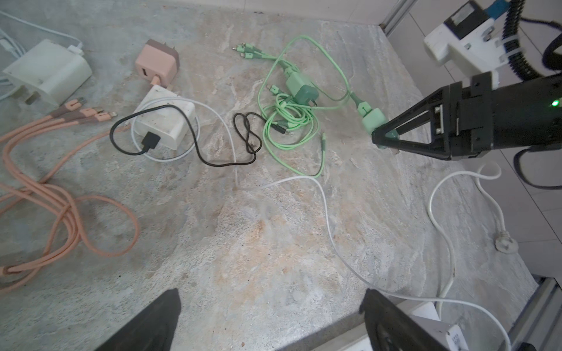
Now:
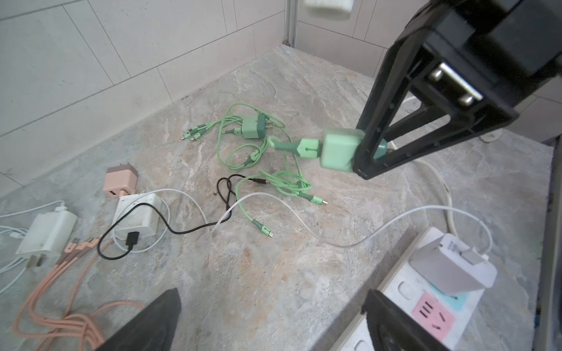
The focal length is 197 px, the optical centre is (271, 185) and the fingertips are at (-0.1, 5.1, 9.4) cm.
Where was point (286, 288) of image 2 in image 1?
[283, 281]
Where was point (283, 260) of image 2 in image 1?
[290, 253]
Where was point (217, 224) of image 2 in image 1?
[242, 177]
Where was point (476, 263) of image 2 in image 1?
out of view
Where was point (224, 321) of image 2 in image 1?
[214, 280]
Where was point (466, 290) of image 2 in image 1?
out of view
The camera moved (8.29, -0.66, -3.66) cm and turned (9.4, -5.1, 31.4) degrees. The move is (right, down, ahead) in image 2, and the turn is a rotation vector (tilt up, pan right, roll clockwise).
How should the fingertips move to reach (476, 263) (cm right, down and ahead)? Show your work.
In image 1: out of view, so can't triangulate
Depth by eye ≈ 19.4 cm
Right of the camera ≈ 20.4 cm
Down from the camera ≈ 7.1 cm
Offset = (right, down, depth) − fingertips = (20.4, 7.1, 19.4) − (-0.1, 5.1, 9.4) = (20.5, 2.0, 10.0) cm
Between the fingers? no
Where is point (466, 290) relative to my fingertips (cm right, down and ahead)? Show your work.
In image 1: out of view, so can't triangulate
Depth by eye ≈ 20.4 cm
Right of the camera ≈ 20.3 cm
Down from the camera ≈ 10.1 cm
Offset = (right, down, depth) − fingertips = (20.3, 10.1, 20.4) − (-0.1, 5.1, 9.4) = (20.4, 5.0, 11.0) cm
Between the fingers? no
